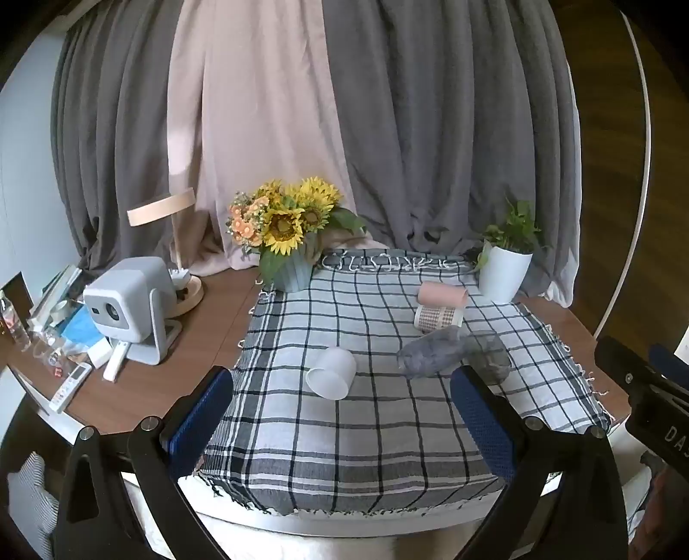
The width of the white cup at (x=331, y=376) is 61 mm.
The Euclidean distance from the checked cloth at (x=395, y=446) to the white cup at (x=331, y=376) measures 139 mm.
